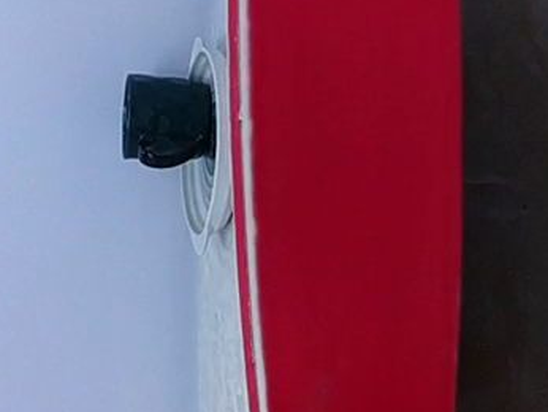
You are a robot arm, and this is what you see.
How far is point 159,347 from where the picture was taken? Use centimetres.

72.9cm.

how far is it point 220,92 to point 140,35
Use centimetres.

17.5cm.

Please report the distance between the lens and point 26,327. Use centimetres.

66.7cm.

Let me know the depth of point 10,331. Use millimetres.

662mm.

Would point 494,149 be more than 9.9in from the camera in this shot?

No.

